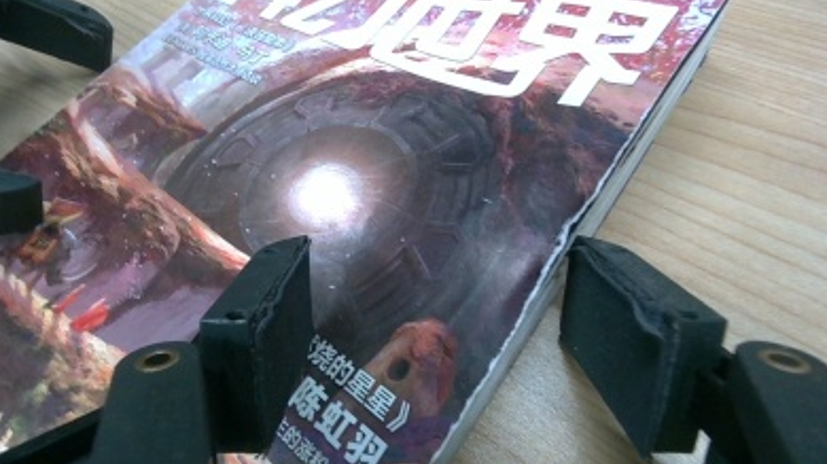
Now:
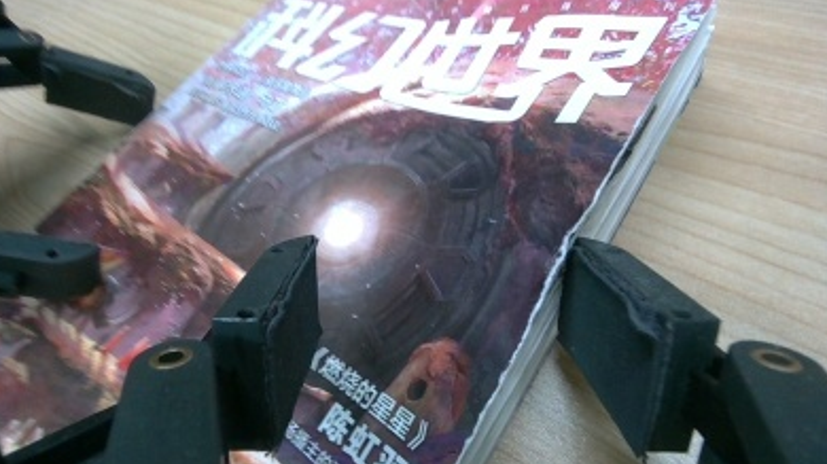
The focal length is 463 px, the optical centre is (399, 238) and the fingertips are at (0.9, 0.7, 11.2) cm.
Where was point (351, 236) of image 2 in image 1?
[331, 201]
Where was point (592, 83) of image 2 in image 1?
[598, 67]
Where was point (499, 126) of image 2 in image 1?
[497, 100]
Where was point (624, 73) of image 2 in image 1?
[632, 60]
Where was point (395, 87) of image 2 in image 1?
[386, 47]
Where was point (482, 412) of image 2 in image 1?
[469, 398]
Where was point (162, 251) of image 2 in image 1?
[125, 206]
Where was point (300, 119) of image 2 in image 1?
[282, 74]
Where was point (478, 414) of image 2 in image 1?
[465, 400]
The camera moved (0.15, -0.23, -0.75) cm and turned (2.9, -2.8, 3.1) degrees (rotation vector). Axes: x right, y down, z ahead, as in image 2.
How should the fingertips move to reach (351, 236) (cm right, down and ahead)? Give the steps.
In image 1: (331, 201)
Lens distortion: small
With the camera's turn undone = (331, 201) rotated by (-2.9, 2.8, -3.1) degrees = (353, 228)
Shift in y = 228 - 236 = -8 px, too small to triangulate
Depth by eye: about 13.4 cm
Right of the camera = (x - centre x) * depth / focal length = (351 - 399) * 13.4 / 463 = -1.4 cm
Down from the camera = (y - centre y) * depth / focal length = (236 - 238) * 13.4 / 463 = -0.1 cm
From the fingertips = (right, down, depth) - fingertips = (-1.4, -0.1, 13.4) - (0.9, 0.7, 11.2) = (-2.3, -0.8, 2.2) cm
Would the fingertips close on that exact spot? no
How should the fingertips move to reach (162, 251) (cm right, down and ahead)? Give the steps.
In image 1: (125, 206)
Lens distortion: small
With the camera's turn undone = (125, 206) rotated by (-2.9, 2.8, -3.1) degrees = (154, 244)
Shift in x = 154 - 162 = -8 px, too small to triangulate
Depth by eye: about 15.5 cm
Right of the camera = (x - centre x) * depth / focal length = (162 - 399) * 15.5 / 463 = -7.9 cm
Down from the camera = (y - centre y) * depth / focal length = (251 - 238) * 15.5 / 463 = 0.4 cm
From the fingertips = (right, down, depth) - fingertips = (-7.9, 0.4, 15.5) - (0.9, 0.7, 11.2) = (-8.8, -0.3, 4.3) cm
Would the fingertips close on that exact spot? no
